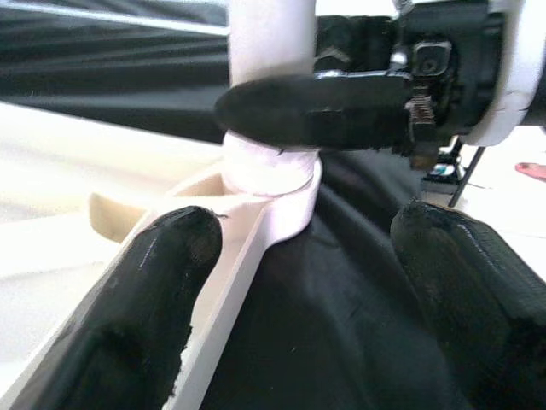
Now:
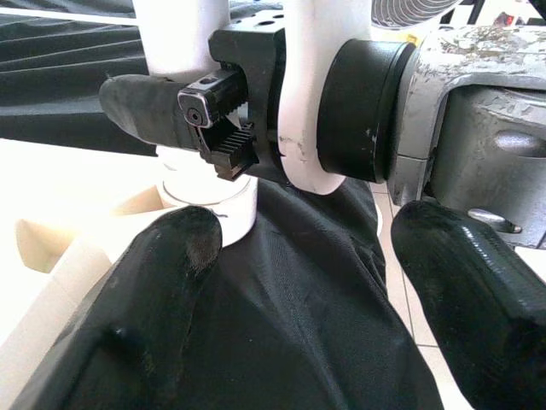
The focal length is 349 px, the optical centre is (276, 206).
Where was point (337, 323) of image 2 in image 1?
[383, 343]
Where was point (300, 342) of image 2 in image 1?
[344, 358]
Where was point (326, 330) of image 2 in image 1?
[371, 349]
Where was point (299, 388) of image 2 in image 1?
[340, 404]
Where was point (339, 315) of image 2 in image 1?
[386, 335]
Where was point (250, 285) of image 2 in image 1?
[296, 293]
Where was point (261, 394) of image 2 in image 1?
[301, 404]
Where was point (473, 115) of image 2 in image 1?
out of view
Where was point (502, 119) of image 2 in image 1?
out of view
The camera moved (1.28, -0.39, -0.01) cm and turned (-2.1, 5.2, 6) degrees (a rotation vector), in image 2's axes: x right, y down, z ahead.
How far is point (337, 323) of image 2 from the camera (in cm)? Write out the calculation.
In image 1: (383, 343)
Lens distortion: small
Corrected for the turn = (383, 343) rotated by (2.1, -5.2, -6) degrees = (361, 315)
Shift in x = 361 - 337 = 24 px
Pixels from centre = 361 - 276 = 85 px
Depth = (focal length * move right - pixels from centre * move ahead) / shift = (349 * 1.28 - 85 * (-0.01)) / 24 = (446.72 - (-0.85)) / 24 = 447.57 / 24 = 18.6 cm
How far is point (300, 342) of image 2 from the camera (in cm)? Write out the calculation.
In image 1: (344, 358)
Lens distortion: small
Corrected for the turn = (344, 358) rotated by (2.1, -5.2, -6) degrees = (325, 335)
Shift in x = 325 - 300 = 25 px
Pixels from centre = 325 - 276 = 49 px
Depth = (focal length * move right - pixels from centre * move ahead) / shift = (349 * 1.28 - 49 * (-0.01)) / 25 = (446.72 - (-0.49)) / 25 = 447.21 / 25 = 17.9 cm
